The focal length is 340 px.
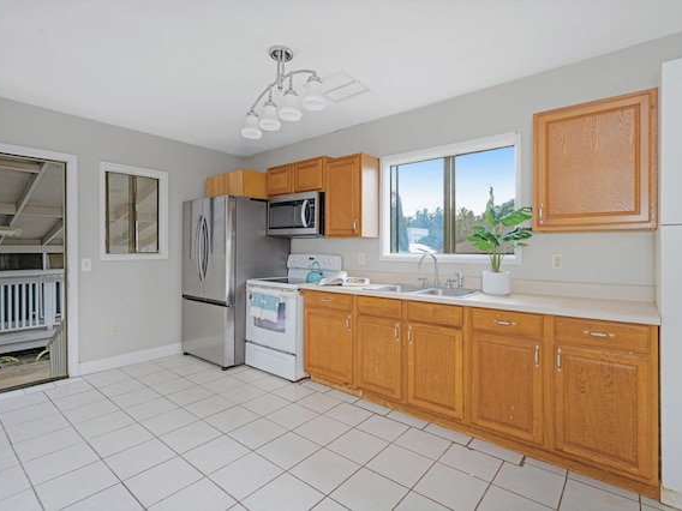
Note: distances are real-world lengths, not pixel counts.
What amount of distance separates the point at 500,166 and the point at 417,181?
802 mm

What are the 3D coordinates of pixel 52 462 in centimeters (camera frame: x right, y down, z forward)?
(-169, 122, 207)

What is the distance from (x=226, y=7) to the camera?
190cm

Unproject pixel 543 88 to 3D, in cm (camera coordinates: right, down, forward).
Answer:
(151, -125, 251)

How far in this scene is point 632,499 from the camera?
1.68 m

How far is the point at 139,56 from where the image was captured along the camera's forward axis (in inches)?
94.6

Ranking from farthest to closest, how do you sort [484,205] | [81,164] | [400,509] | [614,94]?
1. [81,164]
2. [484,205]
3. [614,94]
4. [400,509]

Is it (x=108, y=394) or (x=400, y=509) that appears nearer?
(x=400, y=509)

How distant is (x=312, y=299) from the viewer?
10.6ft

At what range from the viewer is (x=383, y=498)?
172 cm

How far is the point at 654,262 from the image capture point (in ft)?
6.78

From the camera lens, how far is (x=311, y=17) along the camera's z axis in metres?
1.96

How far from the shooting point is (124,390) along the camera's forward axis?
10.3 feet

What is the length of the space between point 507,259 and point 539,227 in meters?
0.42

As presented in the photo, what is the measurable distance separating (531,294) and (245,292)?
277cm

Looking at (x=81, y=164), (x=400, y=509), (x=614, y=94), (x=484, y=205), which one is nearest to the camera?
(x=400, y=509)

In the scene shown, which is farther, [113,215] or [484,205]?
[113,215]

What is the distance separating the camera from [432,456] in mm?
2082

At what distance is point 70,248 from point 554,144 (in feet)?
14.0

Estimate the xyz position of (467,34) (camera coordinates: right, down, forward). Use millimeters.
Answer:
(784, -1364, 2089)

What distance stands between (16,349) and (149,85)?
324cm

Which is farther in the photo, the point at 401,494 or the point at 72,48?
the point at 72,48

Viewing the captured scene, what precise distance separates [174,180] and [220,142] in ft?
2.37
